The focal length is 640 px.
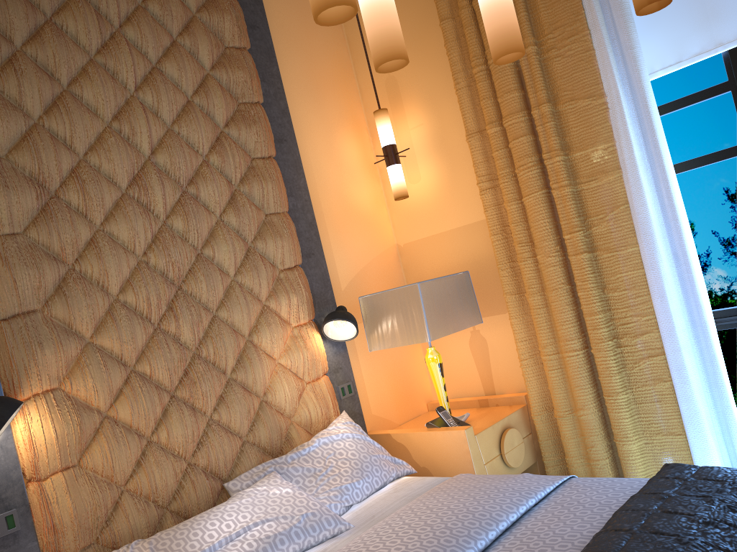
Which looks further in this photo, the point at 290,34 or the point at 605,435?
the point at 290,34

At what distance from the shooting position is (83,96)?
2627 millimetres

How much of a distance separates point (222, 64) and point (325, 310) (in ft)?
4.46

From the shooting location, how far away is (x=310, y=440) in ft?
10.2

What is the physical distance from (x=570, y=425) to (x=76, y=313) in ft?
7.71

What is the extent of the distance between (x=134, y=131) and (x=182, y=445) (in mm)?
1356

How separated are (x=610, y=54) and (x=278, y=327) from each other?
1995 millimetres

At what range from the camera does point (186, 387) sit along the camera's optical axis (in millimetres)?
2711

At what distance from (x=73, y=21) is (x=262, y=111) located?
0.97 m

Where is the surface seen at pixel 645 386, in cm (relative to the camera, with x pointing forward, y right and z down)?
(302, 131, 46)

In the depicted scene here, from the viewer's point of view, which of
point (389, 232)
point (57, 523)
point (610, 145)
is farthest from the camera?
point (389, 232)

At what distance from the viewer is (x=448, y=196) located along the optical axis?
375 cm

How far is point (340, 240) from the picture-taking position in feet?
12.1

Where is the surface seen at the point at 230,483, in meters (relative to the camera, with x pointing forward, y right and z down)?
(2.75, -0.59, 0.84)

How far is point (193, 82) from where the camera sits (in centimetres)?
303

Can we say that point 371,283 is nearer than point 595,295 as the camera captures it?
No

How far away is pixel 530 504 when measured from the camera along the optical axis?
227cm

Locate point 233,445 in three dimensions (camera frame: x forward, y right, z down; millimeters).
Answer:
(2815, -595, 689)

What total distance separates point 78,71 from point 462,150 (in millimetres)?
2006

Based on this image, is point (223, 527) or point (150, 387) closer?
point (223, 527)

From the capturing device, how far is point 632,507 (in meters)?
1.92

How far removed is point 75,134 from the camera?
2.56 m

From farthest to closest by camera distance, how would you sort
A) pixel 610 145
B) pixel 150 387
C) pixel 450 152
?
pixel 450 152 → pixel 610 145 → pixel 150 387
